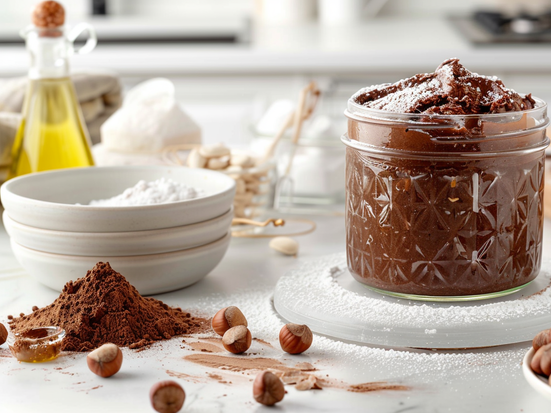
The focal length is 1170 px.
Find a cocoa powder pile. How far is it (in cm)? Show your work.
Position in the image: (109, 314)
Edge pixels: (12, 319), (206, 320)
Size in the image = √((206 − 12)² + (320 − 319)²) = 194 px
Real size ≈ 8.7 cm
Depth = focal length × real size / size in the image = 1170 × 8.7 / 194 = 52.5 cm
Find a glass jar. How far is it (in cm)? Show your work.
Position in the image: (444, 201)
Edge pixels: (347, 204), (541, 198)
Size in the image = √((541 − 347)² + (204 − 198)²) = 194 px
Real size ≈ 9.0 cm
Depth = focal length × real size / size in the image = 1170 × 9.0 / 194 = 54.3 cm
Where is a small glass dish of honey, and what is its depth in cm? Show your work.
Position in the image: (36, 343)
Edge pixels: (10, 347), (63, 339)
Size in the image = √((63 − 10)² + (347 − 339)²) = 54 px
Real size ≈ 2.3 cm
Depth = focal length × real size / size in the image = 1170 × 2.3 / 54 = 49.8 cm
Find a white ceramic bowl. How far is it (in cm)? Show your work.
Position in the image: (128, 266)
Edge pixels: (23, 266), (218, 263)
Size in the image = √((218 − 23)² + (266 − 263)²) = 195 px
Real size ≈ 9.6 cm
Depth = focal length × real size / size in the image = 1170 × 9.6 / 195 = 57.6 cm
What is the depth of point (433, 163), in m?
0.532
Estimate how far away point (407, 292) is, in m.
0.552
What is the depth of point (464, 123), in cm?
52.6
